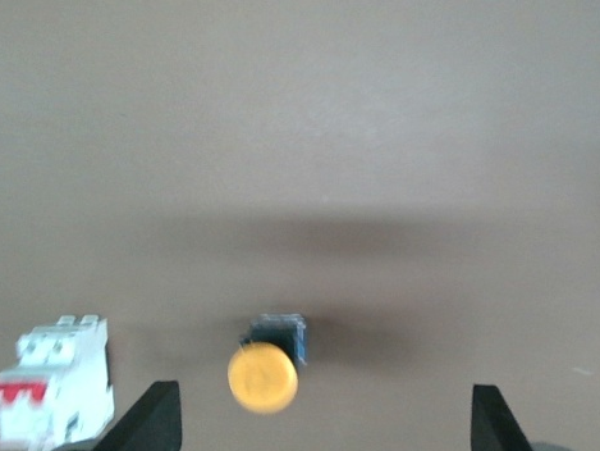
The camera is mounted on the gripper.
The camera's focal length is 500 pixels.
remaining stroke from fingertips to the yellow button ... 11cm
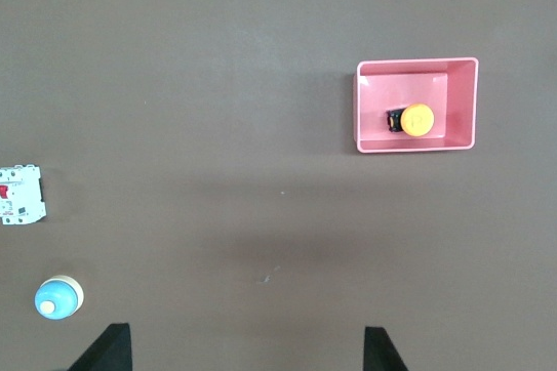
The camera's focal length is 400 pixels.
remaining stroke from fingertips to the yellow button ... 32cm
